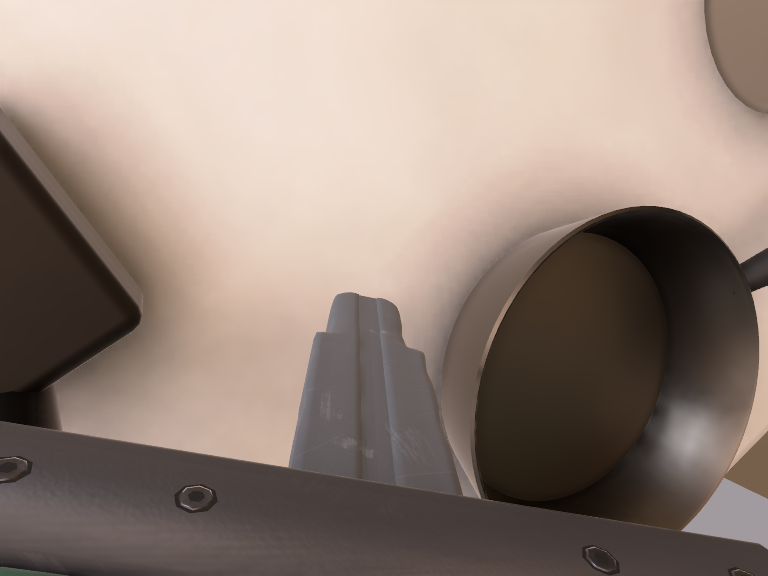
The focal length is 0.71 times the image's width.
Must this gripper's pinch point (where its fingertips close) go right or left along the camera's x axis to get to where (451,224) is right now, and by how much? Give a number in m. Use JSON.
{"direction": "right", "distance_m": 0.041}

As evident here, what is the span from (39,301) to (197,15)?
0.123 metres

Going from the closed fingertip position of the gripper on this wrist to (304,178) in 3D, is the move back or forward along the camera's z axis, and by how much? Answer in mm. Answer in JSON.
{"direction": "forward", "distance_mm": 53}

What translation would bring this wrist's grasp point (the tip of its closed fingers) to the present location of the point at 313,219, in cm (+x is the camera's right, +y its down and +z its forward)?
(-2.3, -4.4, 5.7)

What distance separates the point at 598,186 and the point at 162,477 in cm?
28.6

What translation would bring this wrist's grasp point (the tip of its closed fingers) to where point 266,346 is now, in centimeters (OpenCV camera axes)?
(-4.3, 1.2, 5.7)

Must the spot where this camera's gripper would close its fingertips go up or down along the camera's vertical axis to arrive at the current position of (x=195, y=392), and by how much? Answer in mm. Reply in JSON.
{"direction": "down", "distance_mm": 30}

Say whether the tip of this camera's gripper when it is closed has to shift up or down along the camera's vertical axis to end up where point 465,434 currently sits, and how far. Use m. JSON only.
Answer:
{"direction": "down", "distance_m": 0.049}

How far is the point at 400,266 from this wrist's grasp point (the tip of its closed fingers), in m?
0.081

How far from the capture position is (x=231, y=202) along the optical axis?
0.746ft

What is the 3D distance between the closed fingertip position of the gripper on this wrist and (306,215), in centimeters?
7.6

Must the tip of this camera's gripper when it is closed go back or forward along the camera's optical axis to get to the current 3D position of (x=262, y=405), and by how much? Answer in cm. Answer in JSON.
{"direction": "forward", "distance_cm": 6.0}

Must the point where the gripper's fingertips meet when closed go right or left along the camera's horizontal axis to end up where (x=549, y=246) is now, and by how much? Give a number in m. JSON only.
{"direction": "right", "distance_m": 0.078}

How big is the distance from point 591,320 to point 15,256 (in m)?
0.267

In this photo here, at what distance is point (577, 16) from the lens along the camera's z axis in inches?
11.01

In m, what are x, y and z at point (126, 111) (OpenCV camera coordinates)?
(-0.097, -0.066, 0.208)

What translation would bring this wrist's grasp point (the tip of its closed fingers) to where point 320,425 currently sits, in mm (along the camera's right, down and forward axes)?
(-4, 12, -82)

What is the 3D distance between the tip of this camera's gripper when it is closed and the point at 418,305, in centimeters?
8.7

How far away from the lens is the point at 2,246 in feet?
0.514

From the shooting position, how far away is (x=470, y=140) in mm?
266
